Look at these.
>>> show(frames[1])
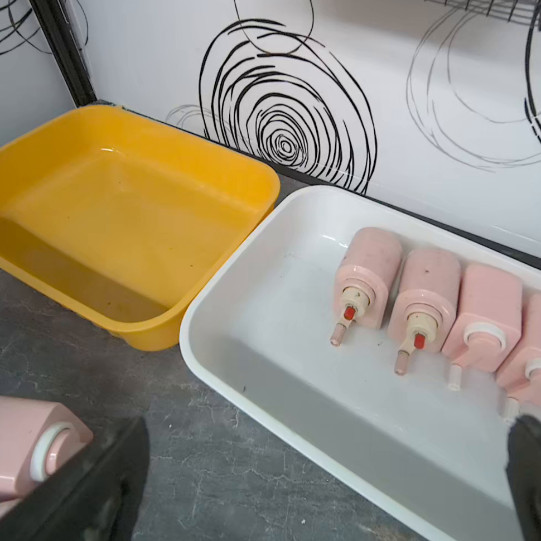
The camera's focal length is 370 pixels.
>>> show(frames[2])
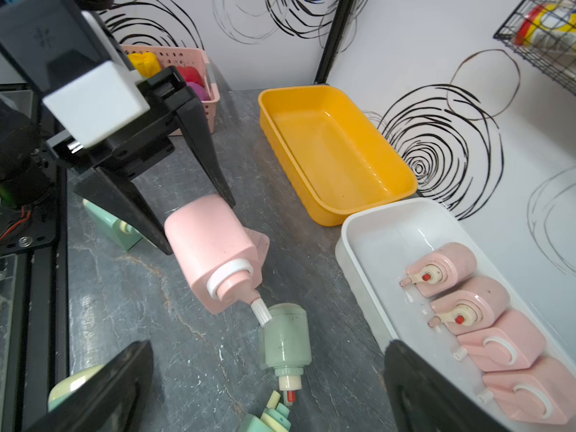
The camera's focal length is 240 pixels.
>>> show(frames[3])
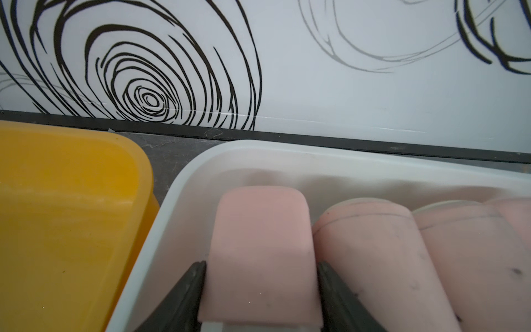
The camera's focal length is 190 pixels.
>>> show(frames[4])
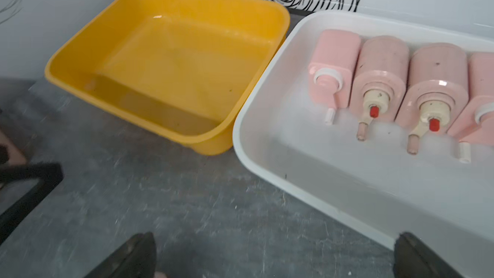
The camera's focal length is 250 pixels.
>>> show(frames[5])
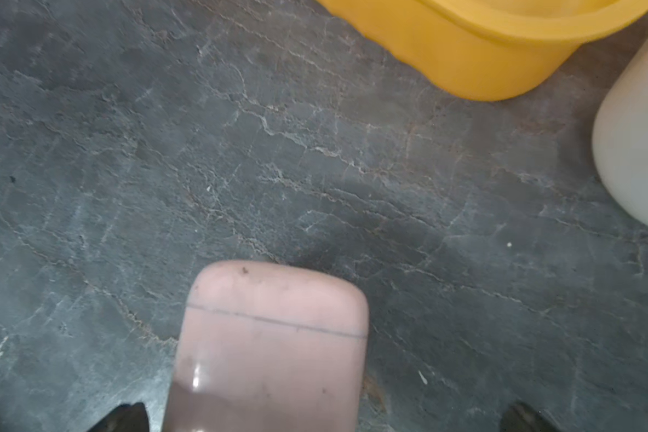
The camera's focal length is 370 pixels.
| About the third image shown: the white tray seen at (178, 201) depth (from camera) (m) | 0.11 |
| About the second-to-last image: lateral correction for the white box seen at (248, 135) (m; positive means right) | -0.03 |
